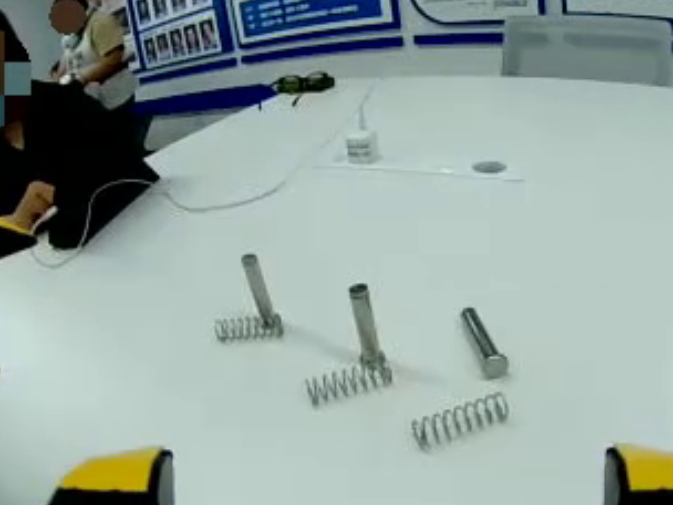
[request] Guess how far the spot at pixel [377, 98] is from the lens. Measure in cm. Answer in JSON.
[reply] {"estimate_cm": 96.1}
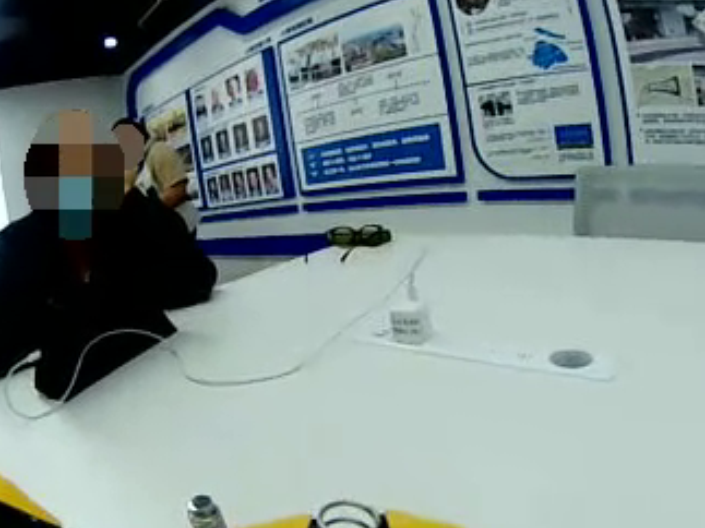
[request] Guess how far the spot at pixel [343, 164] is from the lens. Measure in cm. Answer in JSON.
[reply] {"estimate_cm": 273.6}
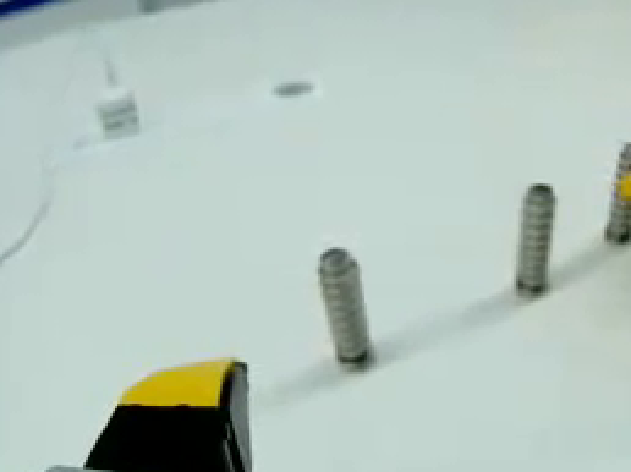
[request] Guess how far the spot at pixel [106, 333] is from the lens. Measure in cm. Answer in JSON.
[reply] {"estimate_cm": 25.6}
